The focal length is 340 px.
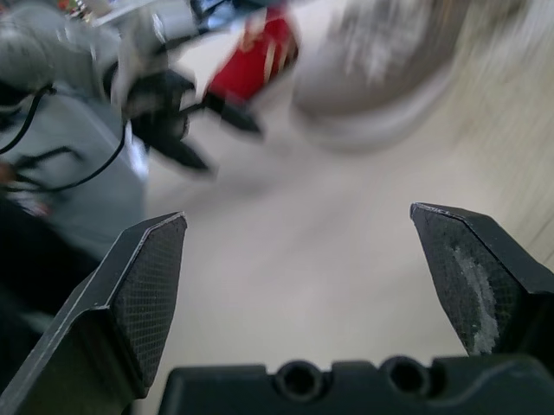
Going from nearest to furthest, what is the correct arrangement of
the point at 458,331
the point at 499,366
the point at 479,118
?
the point at 499,366
the point at 458,331
the point at 479,118

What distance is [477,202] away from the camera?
23.5cm

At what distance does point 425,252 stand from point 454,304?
0.020 m

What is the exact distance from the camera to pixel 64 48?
0.968ft

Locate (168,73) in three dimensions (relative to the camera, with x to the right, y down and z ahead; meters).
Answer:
(-0.092, -0.113, 0.284)

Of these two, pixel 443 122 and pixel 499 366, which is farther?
pixel 443 122

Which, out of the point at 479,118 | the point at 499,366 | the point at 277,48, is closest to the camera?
the point at 499,366

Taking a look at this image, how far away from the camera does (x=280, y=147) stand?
0.342 m

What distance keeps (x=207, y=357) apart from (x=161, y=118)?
0.200m

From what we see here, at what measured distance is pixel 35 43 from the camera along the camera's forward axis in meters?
0.294

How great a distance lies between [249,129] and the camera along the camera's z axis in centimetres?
33.5

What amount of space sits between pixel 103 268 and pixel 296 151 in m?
0.277

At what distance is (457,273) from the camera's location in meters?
0.078

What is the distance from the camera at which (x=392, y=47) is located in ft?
0.932

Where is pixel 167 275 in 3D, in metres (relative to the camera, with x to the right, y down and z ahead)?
(-0.028, 0.017, 0.085)

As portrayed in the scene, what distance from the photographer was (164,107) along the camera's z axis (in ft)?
0.963

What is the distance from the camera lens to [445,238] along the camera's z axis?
84 millimetres

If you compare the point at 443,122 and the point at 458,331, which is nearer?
the point at 458,331

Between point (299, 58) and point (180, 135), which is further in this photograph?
point (299, 58)

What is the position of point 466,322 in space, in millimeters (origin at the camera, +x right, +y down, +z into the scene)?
(42, 26, 75)

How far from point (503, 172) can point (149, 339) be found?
26.2 cm

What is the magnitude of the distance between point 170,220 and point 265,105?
0.330 meters

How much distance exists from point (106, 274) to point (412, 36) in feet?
0.998
